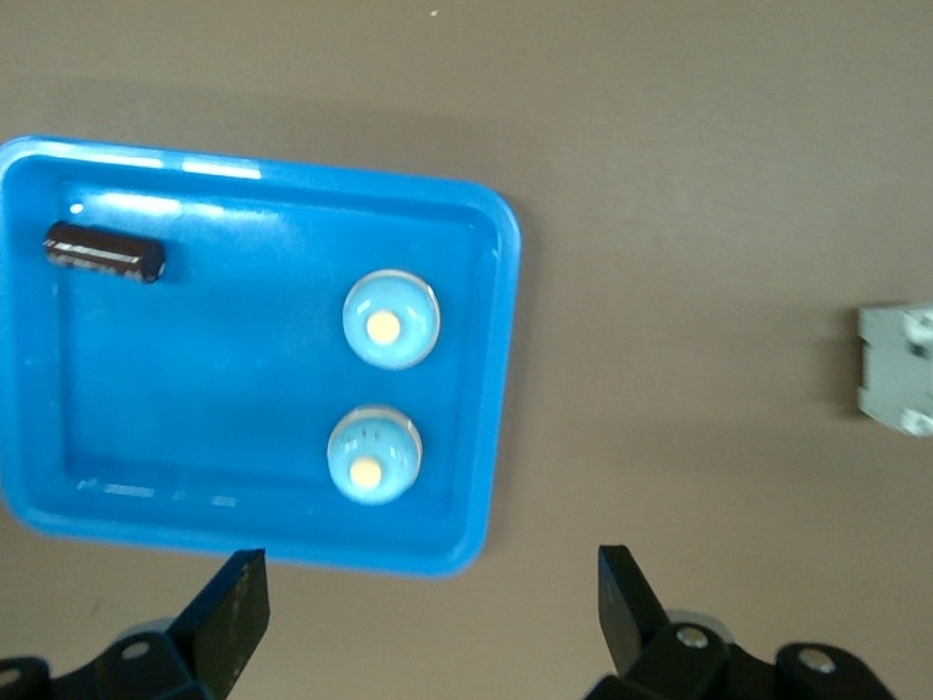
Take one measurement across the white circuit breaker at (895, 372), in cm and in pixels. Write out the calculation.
Physical span ≈ 7.7 cm
Opposite edges: (895, 306), (895, 428)
Span in pixels = 428 - 306 = 122 px
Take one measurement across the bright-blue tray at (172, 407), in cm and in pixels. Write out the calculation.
Physical span ≈ 26.2 cm
Opposite edges: (222, 550), (264, 160)
Span in pixels = sqrt((264 - 222)^2 + (550 - 160)^2) = 392 px
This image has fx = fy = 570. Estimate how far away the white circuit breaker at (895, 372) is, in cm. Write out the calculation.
Distance from the camera = focal length * physical span / span in pixels = 570 * 7.7 / 122 = 36.0 cm
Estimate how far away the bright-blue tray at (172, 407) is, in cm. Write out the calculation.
Distance from the camera = focal length * physical span / span in pixels = 570 * 26.2 / 392 = 38.1 cm
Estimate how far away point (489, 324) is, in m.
0.358
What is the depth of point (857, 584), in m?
0.419
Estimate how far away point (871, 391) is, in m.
0.374
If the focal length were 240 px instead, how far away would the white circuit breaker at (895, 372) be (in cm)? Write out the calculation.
Distance from the camera = focal length * physical span / span in pixels = 240 * 7.7 / 122 = 15.1 cm
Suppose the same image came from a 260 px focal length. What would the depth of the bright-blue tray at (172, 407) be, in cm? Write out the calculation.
Distance from the camera = focal length * physical span / span in pixels = 260 * 26.2 / 392 = 17.4 cm
